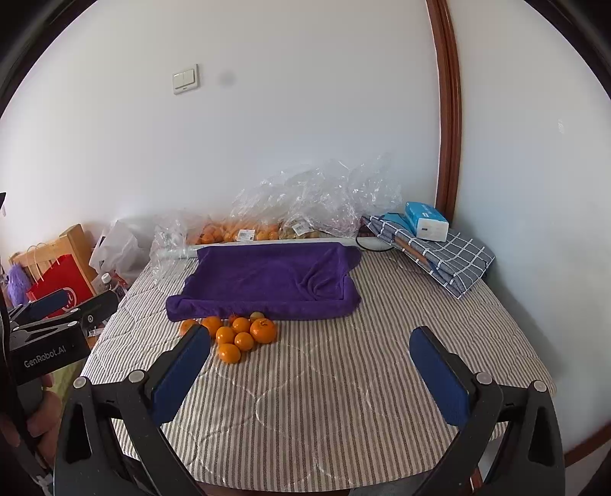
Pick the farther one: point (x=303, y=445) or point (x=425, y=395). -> point (x=425, y=395)
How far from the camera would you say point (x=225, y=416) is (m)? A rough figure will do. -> 0.26 m
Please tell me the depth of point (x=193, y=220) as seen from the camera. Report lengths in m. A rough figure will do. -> 0.61 m
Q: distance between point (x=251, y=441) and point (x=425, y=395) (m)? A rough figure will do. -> 0.24 m
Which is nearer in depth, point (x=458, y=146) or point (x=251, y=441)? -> point (x=251, y=441)
